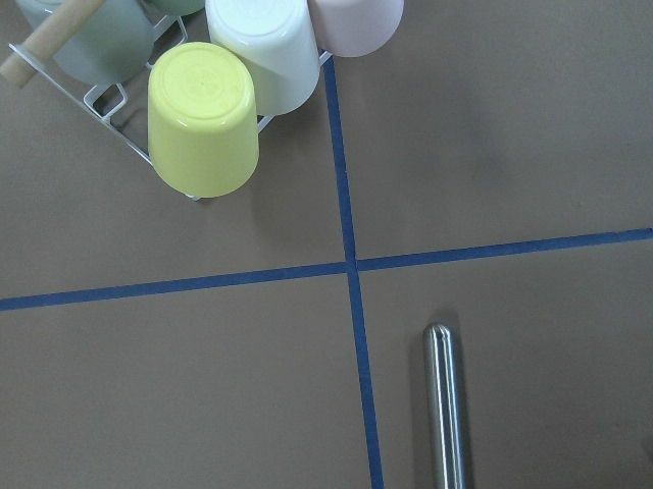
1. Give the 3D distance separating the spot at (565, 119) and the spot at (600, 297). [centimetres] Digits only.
16.0
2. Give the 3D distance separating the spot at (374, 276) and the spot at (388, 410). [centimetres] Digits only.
11.2
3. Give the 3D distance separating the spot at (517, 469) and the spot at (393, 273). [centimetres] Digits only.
19.2
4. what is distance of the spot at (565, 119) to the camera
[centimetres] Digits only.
42.2
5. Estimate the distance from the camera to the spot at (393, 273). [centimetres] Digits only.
40.8
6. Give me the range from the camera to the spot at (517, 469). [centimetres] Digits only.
39.3
